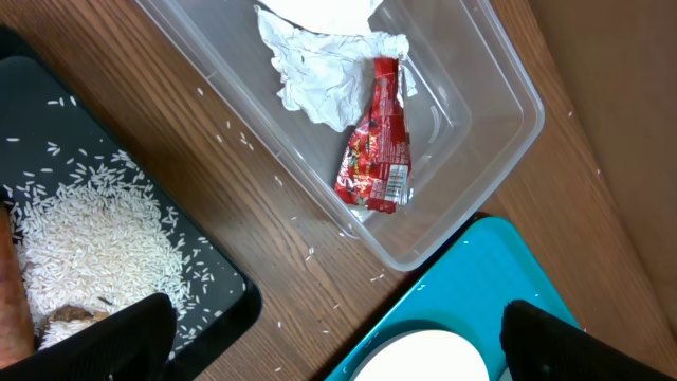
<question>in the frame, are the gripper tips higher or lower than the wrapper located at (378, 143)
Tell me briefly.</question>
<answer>The gripper tips are lower in the frame.</answer>
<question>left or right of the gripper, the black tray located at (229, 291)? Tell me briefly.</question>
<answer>It's left for the black tray located at (229, 291).</answer>
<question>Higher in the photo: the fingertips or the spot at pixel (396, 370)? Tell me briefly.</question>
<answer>In the photo, the fingertips appear higher than the spot at pixel (396, 370).</answer>
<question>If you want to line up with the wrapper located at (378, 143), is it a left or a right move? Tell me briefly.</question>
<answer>I'm going with right.</answer>
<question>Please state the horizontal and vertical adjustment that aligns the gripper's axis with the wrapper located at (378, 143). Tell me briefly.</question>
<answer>Move the gripper 35 mm right and 25 mm down.</answer>
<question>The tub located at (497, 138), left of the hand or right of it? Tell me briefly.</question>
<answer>The answer is right.</answer>
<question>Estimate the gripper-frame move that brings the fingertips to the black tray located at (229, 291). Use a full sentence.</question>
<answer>Move the gripper 96 mm left, 139 mm down and 160 mm forward.</answer>
